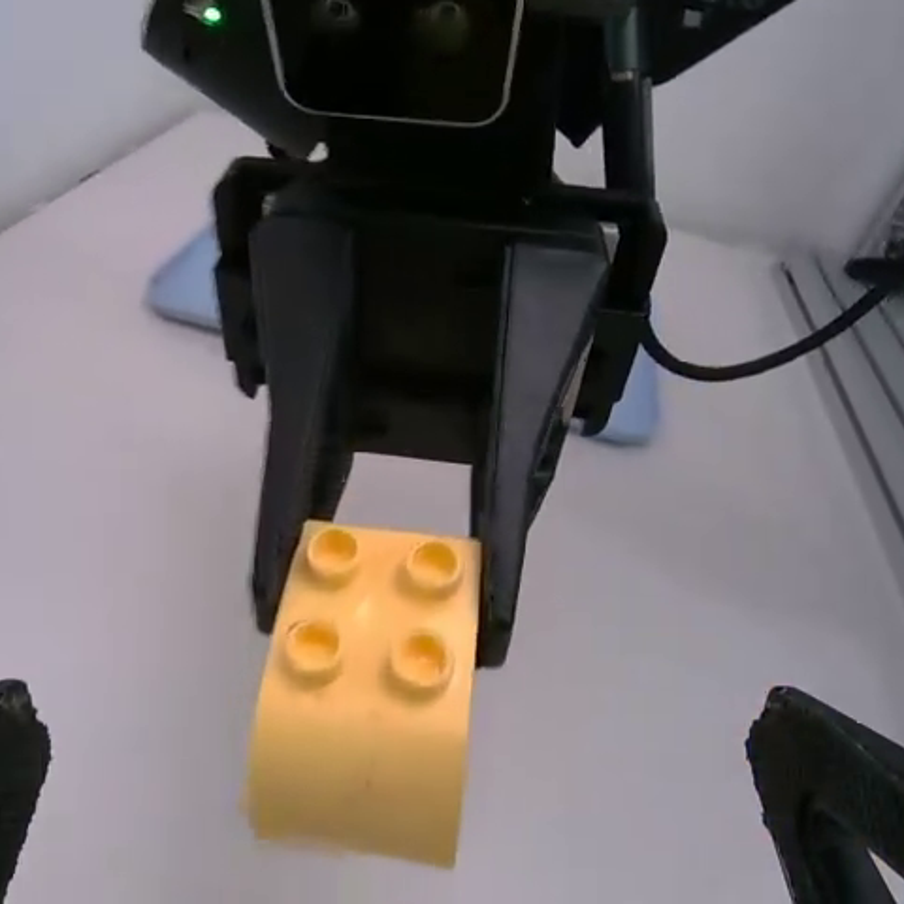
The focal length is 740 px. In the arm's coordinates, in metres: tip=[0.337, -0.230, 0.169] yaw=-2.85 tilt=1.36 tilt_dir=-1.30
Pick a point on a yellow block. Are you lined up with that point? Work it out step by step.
Yellow block: pixel (366, 699)
Going straight down, the gripper lands at: (386, 764)
Offset right in the image ≈ -0.003 m
Offset up in the image ≈ 0.008 m
Image right, in the arm's axes = (cos(yaw), sin(yaw)) = (cos(-2.85), sin(-2.85)) = (-0.958, -0.287)
Image up, in the arm's axes = (-sin(yaw), cos(yaw)) = (0.287, -0.958)
Move = offset right · image right + offset up · image up = -0.003 · (-0.958, -0.287) + 0.008 · (0.287, -0.958) = (0.005, -0.007) m
New position = tip + move = (0.337, -0.230) + (0.005, -0.007) = (0.342, -0.237) m
Length of the move = √(0.005² + (-0.007)²) = 0.009 m
Lined up (within 0.02 m)? 0.009 < 0.02, so yes
